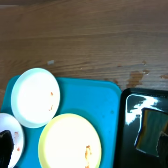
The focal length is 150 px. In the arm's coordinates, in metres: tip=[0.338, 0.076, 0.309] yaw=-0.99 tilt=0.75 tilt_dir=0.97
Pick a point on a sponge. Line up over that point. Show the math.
Sponge: pixel (151, 131)
Where the gripper would land: (125, 126)
Error right in the image ≈ 0.056 m
Error up in the image ≈ -0.007 m
Image right, in the arm's axes = (cos(yaw), sin(yaw)) = (cos(-0.99), sin(-0.99)) = (0.549, -0.836)
Image up, in the arm's axes = (-sin(yaw), cos(yaw)) = (0.836, 0.549)
Move = error right · image right + error up · image up = 0.056 · (0.549, -0.836) + (-0.007) · (0.836, 0.549) = (0.025, -0.051) m
New position = tip + move = (0.338, 0.076) + (0.025, -0.051) = (0.363, 0.025) m
Distance to move = √(0.025² + (-0.051)²) = 0.057 m
Lined up already (within 0.02 m)? 0.057 ≥ 0.02, so no
